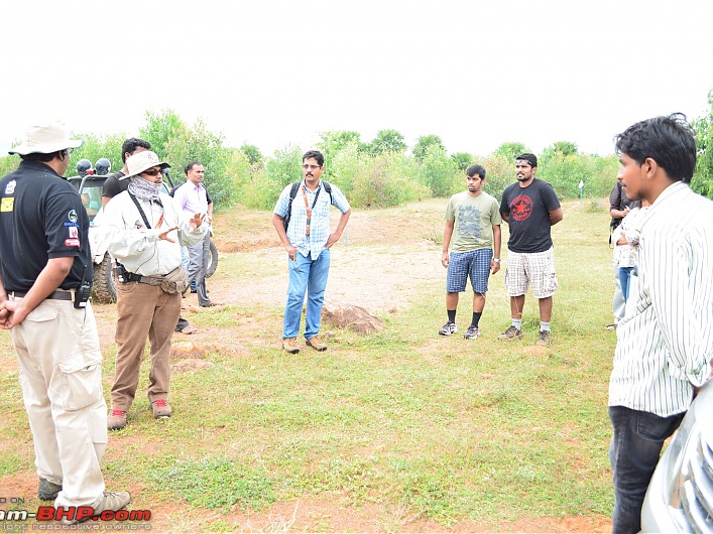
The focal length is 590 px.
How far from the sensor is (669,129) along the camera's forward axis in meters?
2.05

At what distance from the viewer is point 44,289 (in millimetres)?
2828

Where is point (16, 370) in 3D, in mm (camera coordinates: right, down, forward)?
(-3207, 976, 5653)

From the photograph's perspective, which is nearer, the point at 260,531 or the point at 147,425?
the point at 260,531

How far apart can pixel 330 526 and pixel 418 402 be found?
68.4 inches

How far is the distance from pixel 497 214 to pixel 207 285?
18.8 feet

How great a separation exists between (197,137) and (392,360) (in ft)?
60.8

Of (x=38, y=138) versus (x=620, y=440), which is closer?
(x=620, y=440)

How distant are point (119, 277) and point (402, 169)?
2800 cm

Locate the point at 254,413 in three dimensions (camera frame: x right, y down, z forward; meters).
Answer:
(-0.76, 1.09, 4.42)

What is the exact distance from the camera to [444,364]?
557 centimetres

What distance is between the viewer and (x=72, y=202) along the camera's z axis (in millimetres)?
2899

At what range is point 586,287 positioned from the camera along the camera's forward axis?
30.6ft

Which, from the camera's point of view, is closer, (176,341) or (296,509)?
(296,509)

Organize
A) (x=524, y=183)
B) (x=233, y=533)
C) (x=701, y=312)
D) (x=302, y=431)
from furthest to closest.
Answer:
(x=524, y=183)
(x=302, y=431)
(x=233, y=533)
(x=701, y=312)

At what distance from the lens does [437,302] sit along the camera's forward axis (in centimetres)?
845

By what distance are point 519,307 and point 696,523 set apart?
4.65 metres

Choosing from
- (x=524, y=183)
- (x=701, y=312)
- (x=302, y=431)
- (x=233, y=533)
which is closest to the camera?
(x=701, y=312)

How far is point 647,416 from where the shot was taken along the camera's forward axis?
2.09 m

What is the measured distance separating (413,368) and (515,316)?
155 centimetres

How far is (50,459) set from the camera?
3.18m

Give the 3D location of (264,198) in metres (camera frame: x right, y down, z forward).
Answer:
(-4.26, -3.16, 27.66)

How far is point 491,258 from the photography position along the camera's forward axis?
6.48 meters
